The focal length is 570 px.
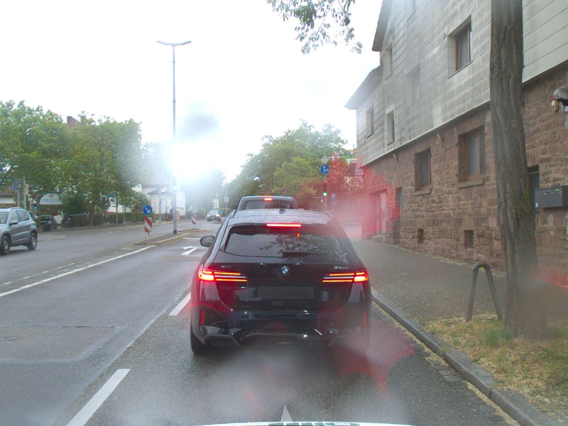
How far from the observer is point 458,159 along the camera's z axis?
1524cm

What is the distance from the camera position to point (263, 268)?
5275 millimetres

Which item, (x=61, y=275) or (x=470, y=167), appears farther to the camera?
(x=470, y=167)

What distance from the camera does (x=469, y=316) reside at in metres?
7.40

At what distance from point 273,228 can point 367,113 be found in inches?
815

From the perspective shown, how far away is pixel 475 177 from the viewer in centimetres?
1468

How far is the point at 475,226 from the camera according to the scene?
549 inches

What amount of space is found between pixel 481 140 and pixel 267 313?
1073 cm

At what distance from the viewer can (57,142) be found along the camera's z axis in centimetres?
5863

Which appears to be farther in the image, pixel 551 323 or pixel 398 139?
pixel 398 139

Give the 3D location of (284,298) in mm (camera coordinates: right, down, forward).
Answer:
(7, 743, 5263)

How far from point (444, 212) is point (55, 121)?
1947 inches

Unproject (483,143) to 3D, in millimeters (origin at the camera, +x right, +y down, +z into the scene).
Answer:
(4954, -1632, 14201)

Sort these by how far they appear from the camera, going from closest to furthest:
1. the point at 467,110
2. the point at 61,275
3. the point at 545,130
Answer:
1. the point at 545,130
2. the point at 61,275
3. the point at 467,110

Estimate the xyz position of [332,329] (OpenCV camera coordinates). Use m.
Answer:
(0.45, 1.04, 5.33)

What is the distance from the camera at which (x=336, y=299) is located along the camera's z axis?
5.28m

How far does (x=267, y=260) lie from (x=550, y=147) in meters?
7.62

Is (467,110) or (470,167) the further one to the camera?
(470,167)

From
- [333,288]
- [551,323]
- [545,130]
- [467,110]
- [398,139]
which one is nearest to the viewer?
[333,288]

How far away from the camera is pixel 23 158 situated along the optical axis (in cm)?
5301

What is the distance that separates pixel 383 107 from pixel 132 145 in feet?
135

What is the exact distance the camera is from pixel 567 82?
33.1 ft

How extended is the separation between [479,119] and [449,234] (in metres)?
3.26
